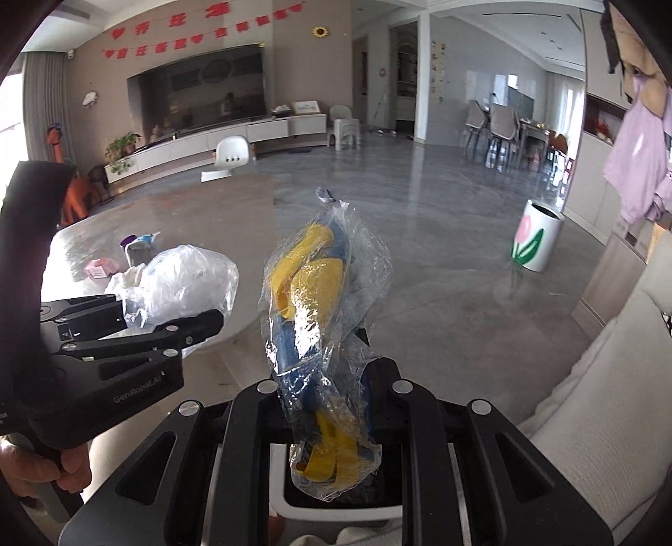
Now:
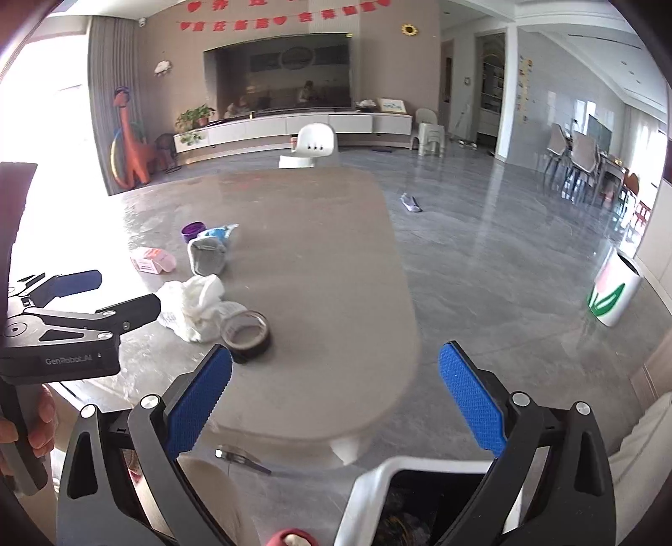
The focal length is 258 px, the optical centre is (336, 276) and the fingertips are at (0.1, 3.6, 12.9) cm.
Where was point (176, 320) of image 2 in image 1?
[121, 297]
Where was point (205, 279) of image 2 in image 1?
[138, 267]
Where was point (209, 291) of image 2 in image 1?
[141, 274]
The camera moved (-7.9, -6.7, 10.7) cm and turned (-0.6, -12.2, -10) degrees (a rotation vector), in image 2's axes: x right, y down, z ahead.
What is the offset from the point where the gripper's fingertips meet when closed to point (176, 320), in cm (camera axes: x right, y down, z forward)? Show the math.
Same point in image 1: (121, 297)
Lens distortion: too large to triangulate
Estimated depth ≈ 24.2 cm
Right of the camera ≈ -17.6 cm
Down from the camera ≈ 4.9 cm
Offset = (right, down, depth) - fingertips = (-17.6, 4.9, 24.2) - (0.1, 3.6, 12.9) = (-17.7, 1.3, 11.3) cm
Would the fingertips close on that exact spot? no
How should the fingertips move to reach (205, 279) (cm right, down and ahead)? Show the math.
Same point in image 1: (138, 267)
Lens distortion: too large to triangulate
Estimated depth ≈ 26.8 cm
Right of the camera ≈ -14.9 cm
Down from the camera ≈ 0.4 cm
Offset = (right, down, depth) - fingertips = (-14.9, 0.4, 26.8) - (0.1, 3.6, 12.9) = (-15.0, -3.2, 13.9) cm
Would the fingertips close on that exact spot? no
